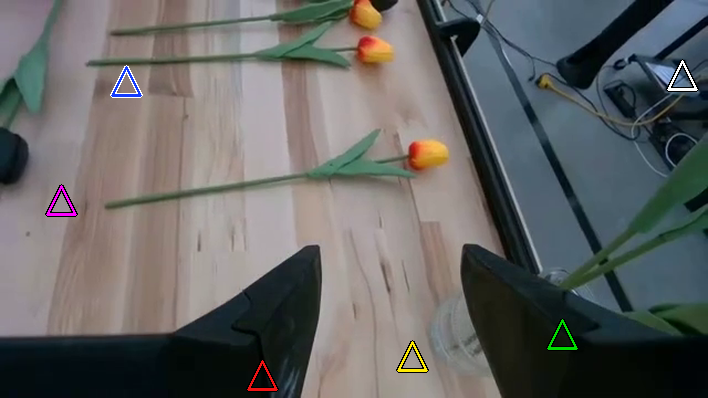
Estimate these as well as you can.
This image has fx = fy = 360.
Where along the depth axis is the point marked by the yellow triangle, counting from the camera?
roughly 309 millimeters
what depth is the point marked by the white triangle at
roughly 2552 millimeters
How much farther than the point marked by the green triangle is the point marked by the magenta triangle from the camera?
roughly 216 millimeters
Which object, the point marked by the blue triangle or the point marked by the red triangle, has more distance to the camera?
the point marked by the blue triangle
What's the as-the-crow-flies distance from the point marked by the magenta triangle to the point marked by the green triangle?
roughly 345 millimeters
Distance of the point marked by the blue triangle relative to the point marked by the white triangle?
roughly 3458 millimeters
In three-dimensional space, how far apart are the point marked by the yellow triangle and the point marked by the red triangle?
roughly 278 millimeters
